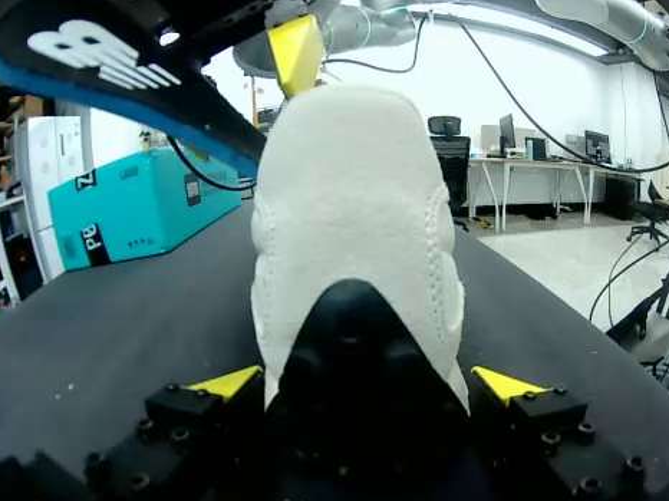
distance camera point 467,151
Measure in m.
2.255m from the camera.

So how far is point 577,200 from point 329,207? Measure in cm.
Estimated: 451.5cm.

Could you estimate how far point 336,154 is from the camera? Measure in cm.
Depth: 6.5cm.

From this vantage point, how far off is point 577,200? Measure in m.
I'd estimate 3.092m.

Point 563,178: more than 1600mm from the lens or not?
Yes.

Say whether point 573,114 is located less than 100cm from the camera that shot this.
No.

